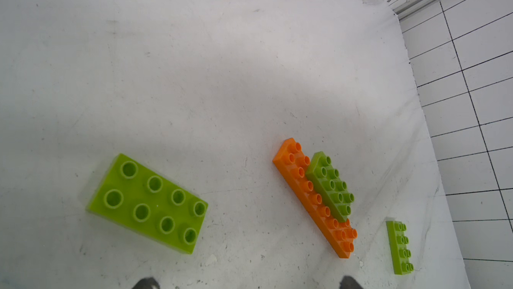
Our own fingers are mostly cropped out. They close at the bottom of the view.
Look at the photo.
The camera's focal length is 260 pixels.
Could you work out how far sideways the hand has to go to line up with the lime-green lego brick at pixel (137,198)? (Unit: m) left 0.053 m
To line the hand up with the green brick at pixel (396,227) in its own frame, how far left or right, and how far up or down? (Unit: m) right 0.227 m, down 0.176 m
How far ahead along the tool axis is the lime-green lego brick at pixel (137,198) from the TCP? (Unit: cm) approximately 5.2 cm
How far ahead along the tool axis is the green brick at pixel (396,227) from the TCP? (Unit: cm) approximately 20.7 cm
